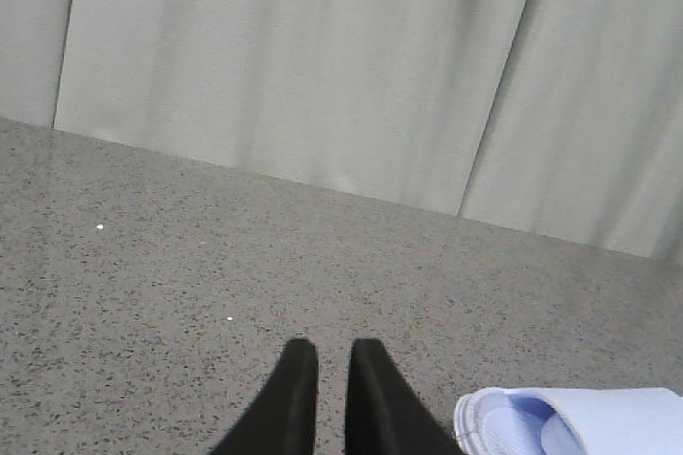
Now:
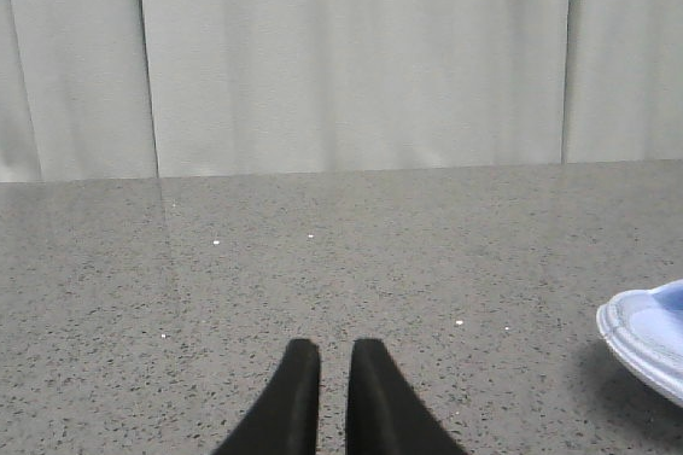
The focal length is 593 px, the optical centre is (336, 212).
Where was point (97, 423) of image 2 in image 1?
out of view
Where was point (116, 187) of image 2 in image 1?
[2, 129]
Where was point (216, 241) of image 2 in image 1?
[100, 226]
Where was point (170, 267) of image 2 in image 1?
[43, 247]
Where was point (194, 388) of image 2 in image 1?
[38, 406]
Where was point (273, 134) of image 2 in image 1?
[189, 117]
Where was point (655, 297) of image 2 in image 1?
[510, 397]
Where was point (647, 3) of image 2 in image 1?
[569, 92]
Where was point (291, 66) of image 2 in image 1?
[225, 54]
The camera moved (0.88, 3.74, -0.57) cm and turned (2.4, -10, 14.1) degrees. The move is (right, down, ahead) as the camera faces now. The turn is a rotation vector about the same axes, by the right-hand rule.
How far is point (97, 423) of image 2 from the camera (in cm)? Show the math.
Match in image 1: out of view, so can't triangulate
Depth by eye ≈ 26.5 cm
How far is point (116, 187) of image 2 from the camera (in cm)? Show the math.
Match in image 1: (2, 129)
Lens distortion: small
Corrected for the turn = (2, 129) rotated by (-2.4, 10, -14.1) degrees = (121, 224)
Shift in y = 224 - 187 = 37 px
Pixels from centre = 224 - 212 = 12 px
Depth = (focal length * move down - pixels from centre * move ahead) / shift = (593 * 3.74 - 12 * (-0.57)) / 37 = (2217.82 - (-6.84)) / 37 = 2224.66 / 37 = 60.1 cm
